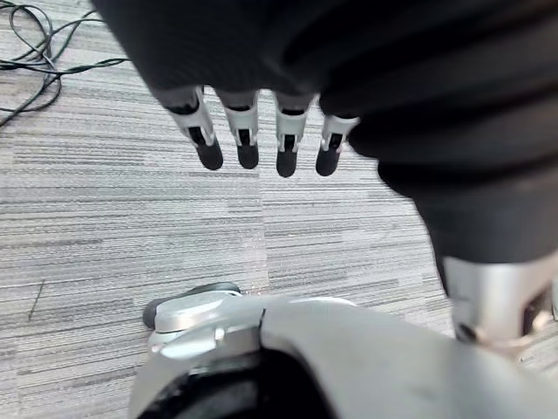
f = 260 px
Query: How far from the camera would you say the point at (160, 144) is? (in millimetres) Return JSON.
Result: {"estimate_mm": 557}
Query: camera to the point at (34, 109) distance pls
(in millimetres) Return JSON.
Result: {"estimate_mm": 494}
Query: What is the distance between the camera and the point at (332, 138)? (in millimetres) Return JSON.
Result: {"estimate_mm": 169}
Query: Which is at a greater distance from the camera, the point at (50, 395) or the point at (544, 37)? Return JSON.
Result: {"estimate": "point at (50, 395)"}
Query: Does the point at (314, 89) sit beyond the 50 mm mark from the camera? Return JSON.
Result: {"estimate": true}
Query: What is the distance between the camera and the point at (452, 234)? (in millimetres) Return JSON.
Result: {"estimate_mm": 76}
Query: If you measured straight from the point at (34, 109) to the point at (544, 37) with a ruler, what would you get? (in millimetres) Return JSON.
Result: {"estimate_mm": 709}
